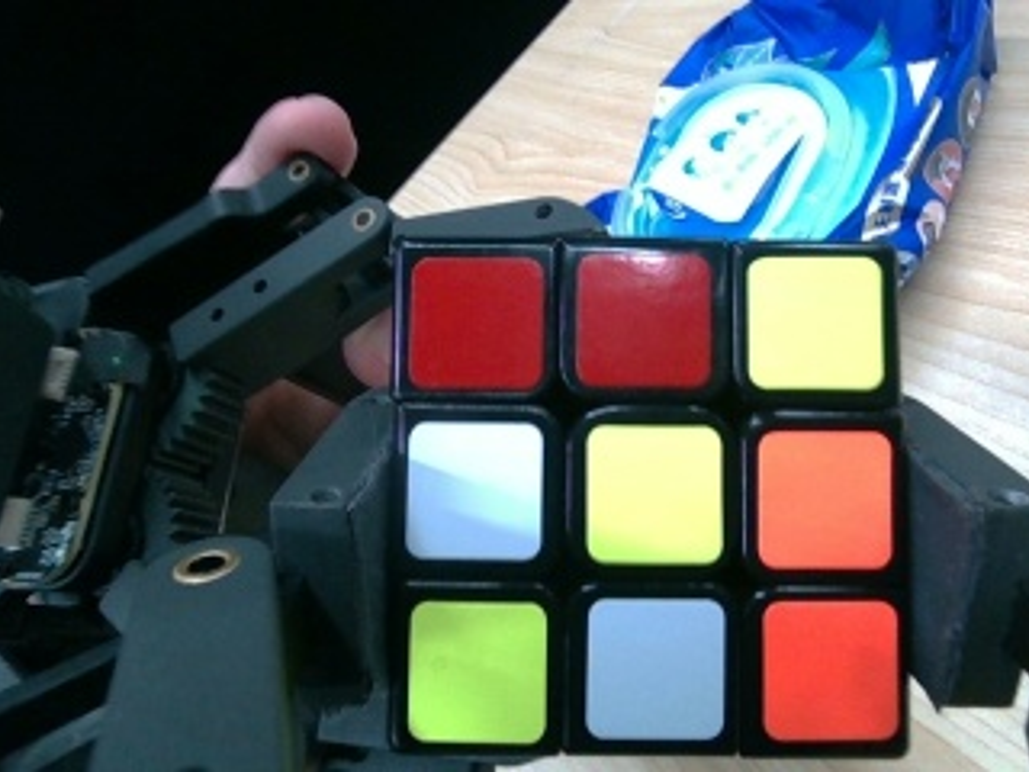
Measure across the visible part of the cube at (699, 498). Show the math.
True size ≈ 5.9 cm
Edges: (397, 498), (905, 498)
Apparent size = 905 - 397 = 508 px
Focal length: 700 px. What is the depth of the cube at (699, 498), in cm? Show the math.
Distance from the camera = focal length · true size / apparent size = 700 · 5.9 / 508 = 8.1 cm
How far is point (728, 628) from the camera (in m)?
0.08
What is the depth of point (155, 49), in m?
0.73
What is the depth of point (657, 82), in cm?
37.7
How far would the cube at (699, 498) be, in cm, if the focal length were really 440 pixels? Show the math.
Distance from the camera = focal length · true size / apparent size = 440 · 5.9 / 508 = 5.1 cm
